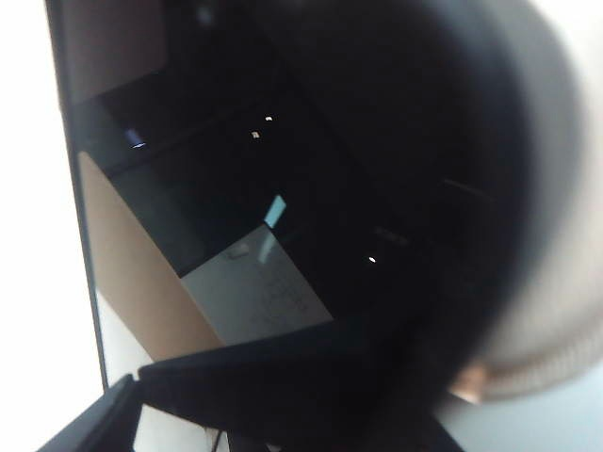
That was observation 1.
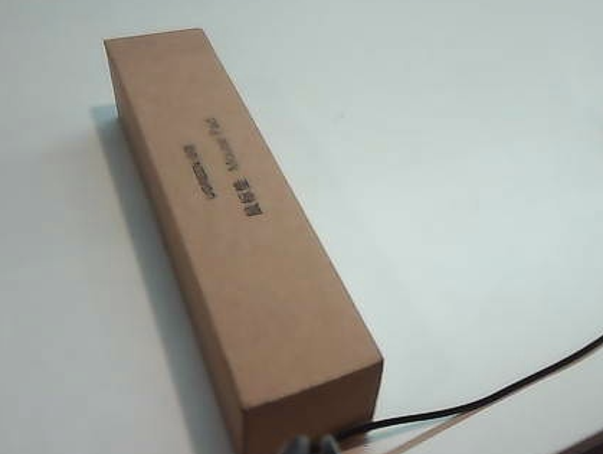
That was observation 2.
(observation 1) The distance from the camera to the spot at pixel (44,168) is 224 mm.
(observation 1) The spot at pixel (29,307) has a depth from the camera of 232 mm.
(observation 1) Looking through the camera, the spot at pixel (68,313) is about 208 mm away.
